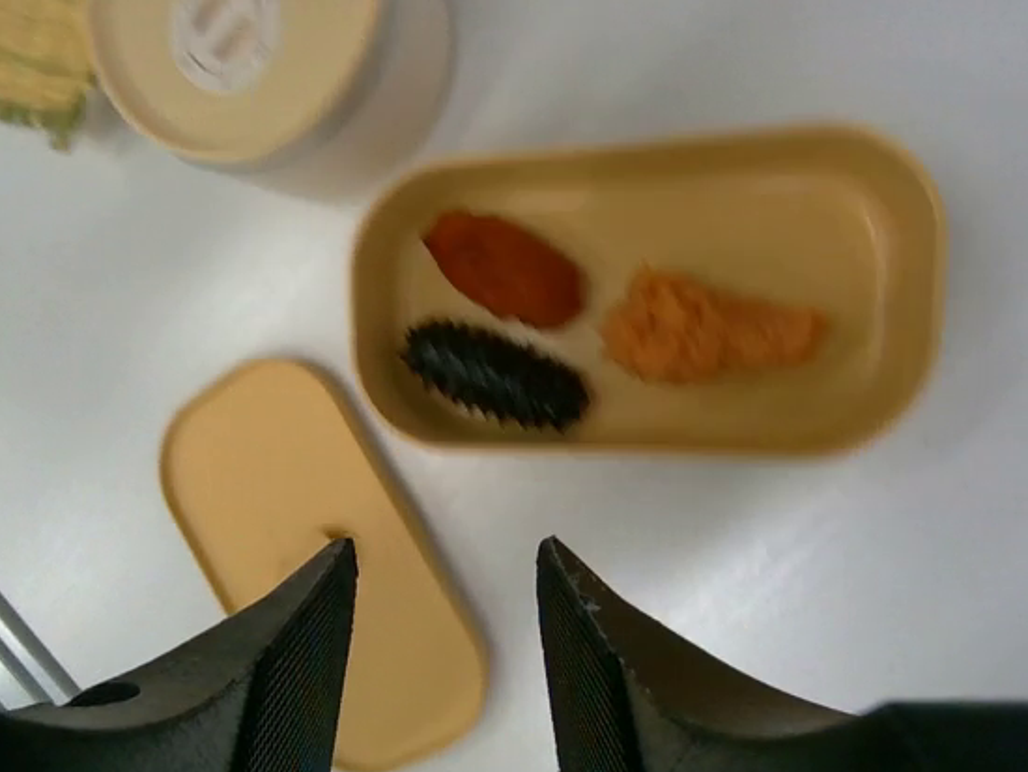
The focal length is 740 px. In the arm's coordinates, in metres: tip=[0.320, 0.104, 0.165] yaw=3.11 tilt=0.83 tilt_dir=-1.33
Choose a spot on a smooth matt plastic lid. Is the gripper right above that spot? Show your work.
Smooth matt plastic lid: pixel (225, 79)
Where the gripper would land: (552, 477)
Offset right in the image ≈ -0.103 m
Offset up in the image ≈ 0.138 m
Image right, in the arm's axes = (cos(yaw), sin(yaw)) = (cos(3.11), sin(3.11)) = (-1.000, 0.032)
Image up, in the arm's axes = (-sin(yaw), cos(yaw)) = (-0.032, -1.000)
Move = offset right × image right + offset up × image up = -0.103 × (-1.000, 0.032) + 0.138 × (-0.032, -1.000) = (0.099, -0.141) m
Target = tip + move = (0.320, 0.104) + (0.099, -0.141) = (0.419, -0.037) m
Length of the move = √(0.099² + (-0.141)²) = 0.172 m
Lined up (within 0.02 m)? 0.172 ≥ 0.02, so no
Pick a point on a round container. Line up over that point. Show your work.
Round container: pixel (303, 94)
Where the gripper would land: (552, 477)
Offset right in the image ≈ -0.072 m
Offset up in the image ≈ 0.128 m
Image right, in the arm's axes = (cos(yaw), sin(yaw)) = (cos(3.11), sin(3.11)) = (-1.000, 0.032)
Image up, in the arm's axes = (-sin(yaw), cos(yaw)) = (-0.032, -1.000)
Move = offset right × image right + offset up × image up = -0.072 × (-1.000, 0.032) + 0.128 × (-0.032, -1.000) = (0.068, -0.130) m
Target = tip + move = (0.320, 0.104) + (0.068, -0.130) = (0.388, -0.026) m
Length of the move = √(0.068² + (-0.130)²) = 0.147 m
Lined up to begin with (within 0.02 m)? 0.147 ≥ 0.02, so no
